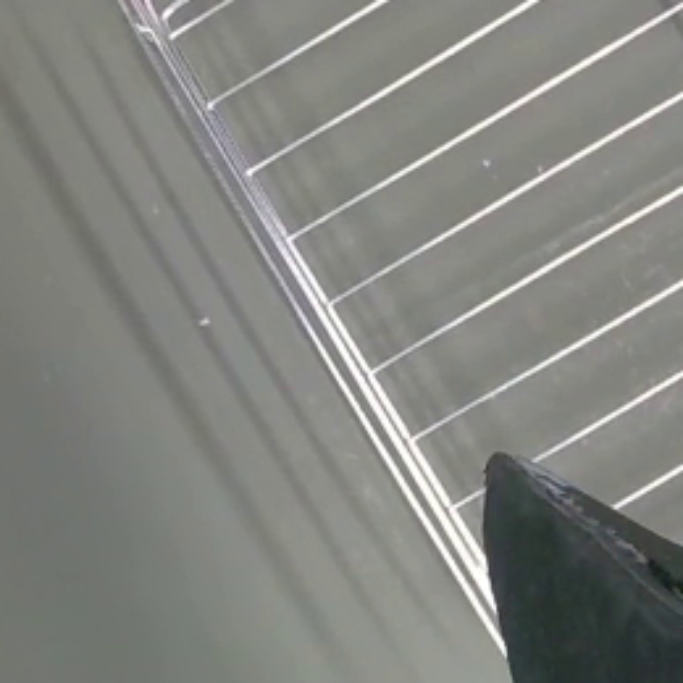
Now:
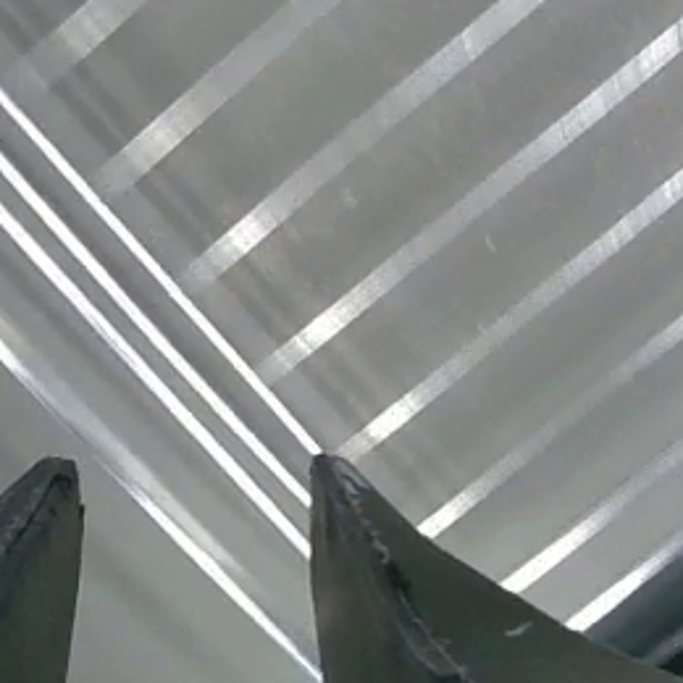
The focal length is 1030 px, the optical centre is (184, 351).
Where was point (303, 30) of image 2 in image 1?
[499, 291]
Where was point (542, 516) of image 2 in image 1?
hidden
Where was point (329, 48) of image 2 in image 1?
[514, 305]
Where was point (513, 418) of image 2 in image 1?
hidden
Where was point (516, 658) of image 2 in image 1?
on the gripper
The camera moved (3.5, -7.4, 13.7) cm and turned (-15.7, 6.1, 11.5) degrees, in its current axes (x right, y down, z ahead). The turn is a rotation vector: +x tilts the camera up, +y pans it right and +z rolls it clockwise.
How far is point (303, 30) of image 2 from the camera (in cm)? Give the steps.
Match in image 1: (499, 291)
Lens distortion: small
With the camera's turn undone = (499, 291) rotated by (15.7, -6.1, -11.5) degrees = (351, -52)
Shift in y = -52 - 30 = -82 px
Pixels from centre = -52 - 351 = -403 px
Depth = (focal length * move down - pixels from centre * move ahead) / shift = (1030 * (-7.4) - (-403) * 13.7) / (-82) = (-7622 - (-5521.1)) / (-82) = -2100.9 / (-82) = 25.6 cm
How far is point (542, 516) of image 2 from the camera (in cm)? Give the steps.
Match in image 1: hidden, so can't triangulate
Depth ~ 29.6 cm
